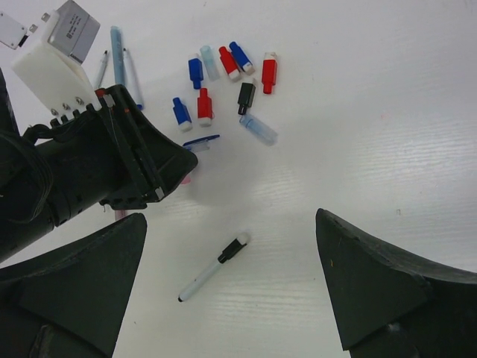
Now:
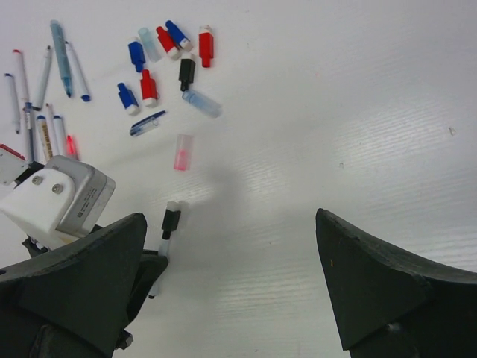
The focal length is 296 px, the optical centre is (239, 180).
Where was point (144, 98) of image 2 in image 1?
[199, 116]
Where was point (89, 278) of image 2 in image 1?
on the gripper
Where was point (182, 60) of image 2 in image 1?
[243, 84]
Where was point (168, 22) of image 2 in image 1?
[233, 44]
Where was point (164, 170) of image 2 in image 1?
[211, 191]
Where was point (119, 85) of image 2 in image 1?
[174, 99]
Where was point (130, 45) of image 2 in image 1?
[190, 61]
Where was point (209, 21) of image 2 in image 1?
[275, 47]
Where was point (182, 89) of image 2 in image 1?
[239, 112]
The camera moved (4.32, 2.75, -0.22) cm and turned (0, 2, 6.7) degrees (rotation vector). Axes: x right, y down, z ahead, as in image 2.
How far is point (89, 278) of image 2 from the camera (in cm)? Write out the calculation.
In image 1: it moves with the camera, so can't triangulate
Estimated depth: about 9.4 cm
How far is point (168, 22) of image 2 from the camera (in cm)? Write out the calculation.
In image 1: (233, 44)
Lens distortion: small
Without the rotation = (233, 44) rotated by (0, -2, -6.7) degrees = (207, 46)
Shift in x = 207 - 168 = 39 px
Pixels from centre = 207 - 239 = -32 px
Depth = (focal length * move right - pixels from centre * move ahead) / shift = (296 * 4.32 - (-32) * (-0.22)) / 39 = (1278.72 - 7.04) / 39 = 1271.68 / 39 = 32.6 cm
